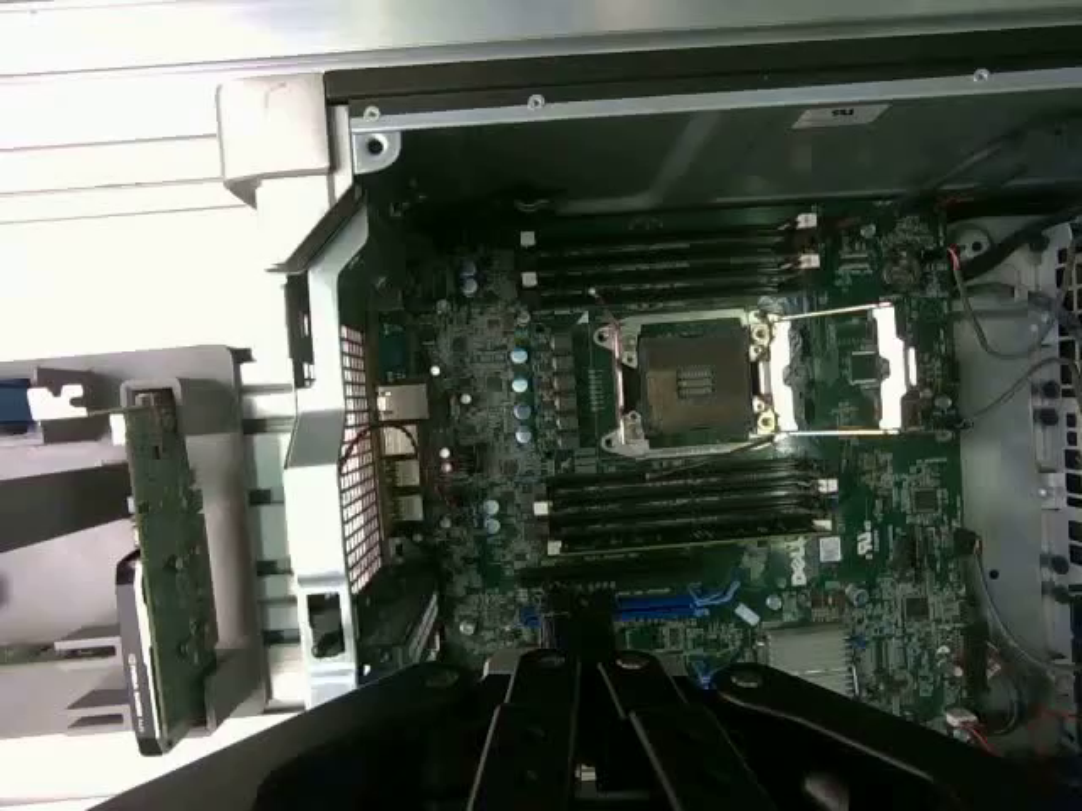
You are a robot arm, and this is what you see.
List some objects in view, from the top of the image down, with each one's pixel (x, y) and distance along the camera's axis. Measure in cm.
1. green computer motherboard: [732, 429]; 35.4 cm
2. silver heatsink: [820, 656]; 35.6 cm

